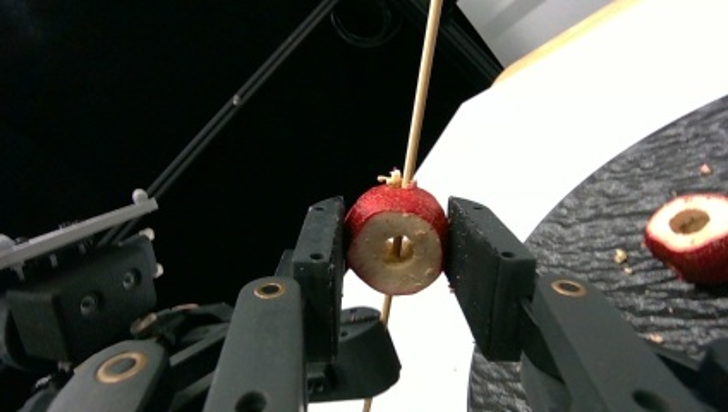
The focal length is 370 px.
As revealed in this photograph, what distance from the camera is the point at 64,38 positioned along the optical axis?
1070 millimetres

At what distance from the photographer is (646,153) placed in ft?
0.565

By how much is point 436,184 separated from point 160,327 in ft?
1.129

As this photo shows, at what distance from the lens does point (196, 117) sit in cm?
118.3

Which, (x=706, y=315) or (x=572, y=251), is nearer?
(x=706, y=315)

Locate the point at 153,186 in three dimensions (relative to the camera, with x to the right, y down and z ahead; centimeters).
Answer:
(-61.4, -5.7, 108.8)

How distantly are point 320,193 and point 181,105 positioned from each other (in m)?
0.524

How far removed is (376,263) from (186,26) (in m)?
1.361

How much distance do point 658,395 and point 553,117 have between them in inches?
12.33

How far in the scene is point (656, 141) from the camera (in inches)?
6.73

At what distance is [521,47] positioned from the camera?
5.305 feet

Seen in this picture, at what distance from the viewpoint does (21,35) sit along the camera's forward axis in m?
1.035

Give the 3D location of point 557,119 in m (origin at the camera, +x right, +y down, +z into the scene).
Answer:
(0.161, -0.072, 0.308)

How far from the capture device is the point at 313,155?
1325mm

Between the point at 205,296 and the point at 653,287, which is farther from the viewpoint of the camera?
the point at 205,296

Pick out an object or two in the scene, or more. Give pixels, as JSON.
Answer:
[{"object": "skewer", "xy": [423, 84]}]

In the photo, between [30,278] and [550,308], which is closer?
[550,308]

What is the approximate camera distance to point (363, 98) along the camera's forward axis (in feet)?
4.664
